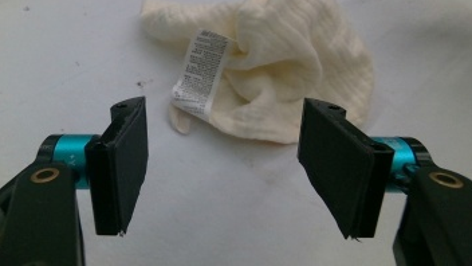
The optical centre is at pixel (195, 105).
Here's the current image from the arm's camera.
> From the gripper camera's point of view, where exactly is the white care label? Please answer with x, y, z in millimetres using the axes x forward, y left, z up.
(199, -10, 40)
